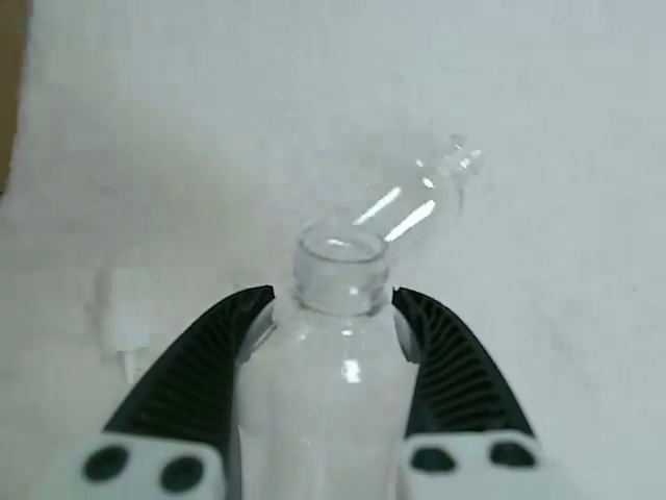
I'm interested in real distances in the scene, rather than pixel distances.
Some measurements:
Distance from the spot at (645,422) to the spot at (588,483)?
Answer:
0.041 meters
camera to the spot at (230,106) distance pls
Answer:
0.229 meters
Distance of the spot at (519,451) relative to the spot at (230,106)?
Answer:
0.201 meters
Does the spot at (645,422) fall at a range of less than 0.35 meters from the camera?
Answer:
yes
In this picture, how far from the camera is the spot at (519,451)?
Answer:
0.078 meters
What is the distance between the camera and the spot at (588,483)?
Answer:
0.229 meters
